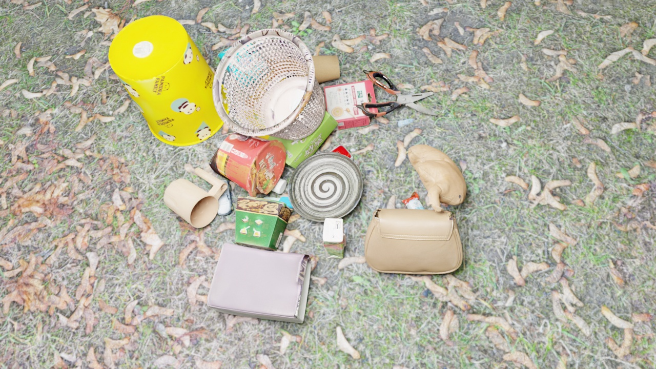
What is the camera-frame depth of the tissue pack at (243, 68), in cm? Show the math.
Edge pixels: (218, 67), (268, 67)
Actual size across the view: about 13.6 cm
Size in pixels = 268 - 218 = 50 px
Focal length: about 470 px
Distance = focal length * actual size / size in pixels = 470 * 13.6 / 50 = 127.8 cm
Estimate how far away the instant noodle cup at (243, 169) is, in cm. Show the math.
Edge pixels: (224, 139), (280, 178)
Actual size across the view: about 15.5 cm
Size in pixels = sqrt((280 - 224)^2 + (178 - 139)^2) = 68 px
Distance = focal length * actual size / size in pixels = 470 * 15.5 / 68 = 107.1 cm
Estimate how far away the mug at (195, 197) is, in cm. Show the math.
Edge pixels: (169, 183), (214, 218)
Actual size across the view: about 13.4 cm
Size in pixels = sqrt((214 - 169)^2 + (218 - 183)^2) = 57 px
Distance = focal length * actual size / size in pixels = 470 * 13.4 / 57 = 110.5 cm
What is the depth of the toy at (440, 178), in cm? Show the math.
Edge pixels: (414, 145), (441, 211)
Actual size across the view: about 15.5 cm
Size in pixels = sqrt((441 - 414)^2 + (211 - 145)^2) = 71 px
Distance = focal length * actual size / size in pixels = 470 * 15.5 / 71 = 102.6 cm
